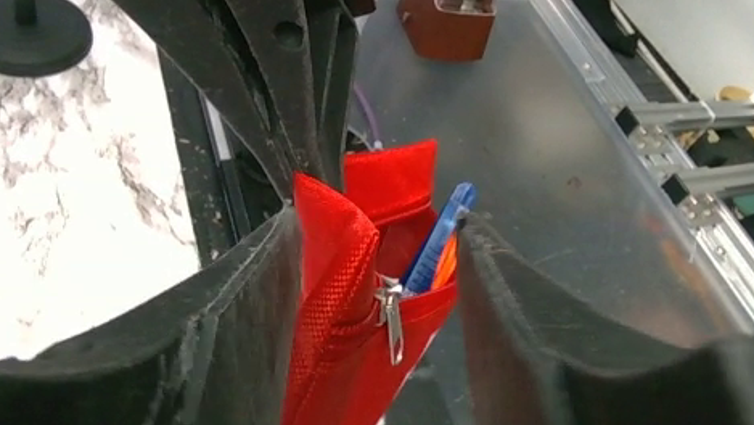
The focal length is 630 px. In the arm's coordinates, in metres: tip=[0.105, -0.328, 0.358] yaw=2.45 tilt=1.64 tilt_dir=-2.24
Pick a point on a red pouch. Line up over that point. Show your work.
Red pouch: pixel (365, 234)
Going straight down, the gripper lands at: (369, 228)
Offset right in the image ≈ -0.002 m
Offset up in the image ≈ -0.004 m
Image right, in the arm's axes = (cos(yaw), sin(yaw)) = (cos(2.45), sin(2.45)) = (-0.770, 0.638)
Image up, in the arm's axes = (-sin(yaw), cos(yaw)) = (-0.638, -0.770)
Move = offset right * image right + offset up * image up = -0.002 * (-0.770, 0.638) + (-0.004) * (-0.638, -0.770) = (0.004, 0.002) m
Target = tip + move = (0.105, -0.328) + (0.004, 0.002) = (0.109, -0.326) m
Distance to move = sqrt(0.004^2 + 0.002^2) = 0.004 m
Already lined up (within 0.02 m)? 0.004 < 0.02, so yes
